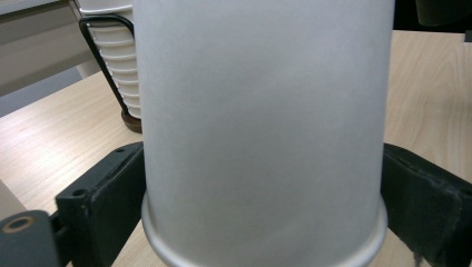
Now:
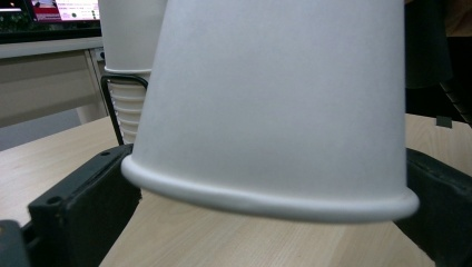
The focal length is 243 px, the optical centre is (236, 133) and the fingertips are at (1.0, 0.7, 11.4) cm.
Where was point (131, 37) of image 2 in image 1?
out of view
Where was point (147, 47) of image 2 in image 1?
out of view
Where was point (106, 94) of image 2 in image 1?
[89, 41]
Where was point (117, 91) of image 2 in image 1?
[100, 37]
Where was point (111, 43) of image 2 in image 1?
out of view
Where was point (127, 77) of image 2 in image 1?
[106, 17]
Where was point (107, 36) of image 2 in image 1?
out of view
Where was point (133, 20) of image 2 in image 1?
out of view
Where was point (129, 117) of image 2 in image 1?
[119, 65]
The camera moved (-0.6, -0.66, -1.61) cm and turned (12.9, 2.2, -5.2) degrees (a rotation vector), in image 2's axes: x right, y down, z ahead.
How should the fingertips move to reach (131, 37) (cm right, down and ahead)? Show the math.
Same point in image 1: out of view, so can't triangulate
Depth by eye ≈ 23.5 cm
Right of the camera = (x - centre x) · depth / focal length = (131 - 236) · 23.5 / 243 = -10.2 cm
Down from the camera = (y - centre y) · depth / focal length = (37 - 133) · 23.5 / 243 = -9.3 cm
Offset = (right, down, depth) - fingertips = (-10.2, -9.3, 23.5) - (1.0, 0.7, 11.4) = (-11.2, -10.0, 12.1) cm
Is that point where the fingertips would close? no
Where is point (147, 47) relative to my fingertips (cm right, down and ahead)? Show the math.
Same point in image 1: out of view, so can't triangulate
Depth by eye ≈ 24.1 cm
Right of the camera ≈ -8.9 cm
Down from the camera ≈ -8.7 cm
Offset = (right, down, depth) - fingertips = (-8.9, -8.7, 24.1) - (1.0, 0.7, 11.4) = (-9.9, -9.4, 12.7) cm
Is that point where the fingertips would close? no
